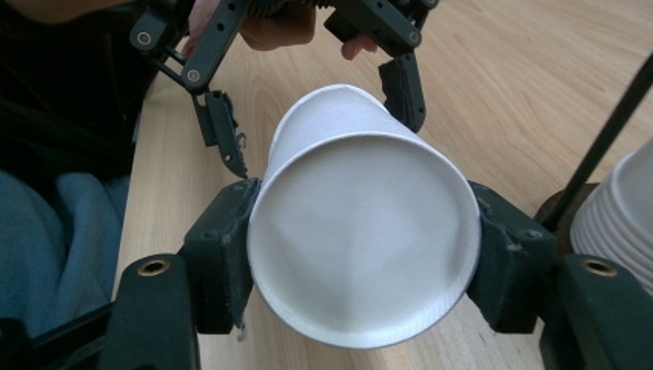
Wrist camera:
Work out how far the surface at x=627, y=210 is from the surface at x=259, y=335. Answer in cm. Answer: Roughly 19.2 centimeters.
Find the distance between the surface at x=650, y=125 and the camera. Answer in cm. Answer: Looks like 25.1 centimeters.
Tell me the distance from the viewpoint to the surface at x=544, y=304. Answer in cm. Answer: Approximately 7.1 centimeters.
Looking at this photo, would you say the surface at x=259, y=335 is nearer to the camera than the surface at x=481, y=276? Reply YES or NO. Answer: NO
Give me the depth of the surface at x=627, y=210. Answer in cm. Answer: About 14.8 centimeters.
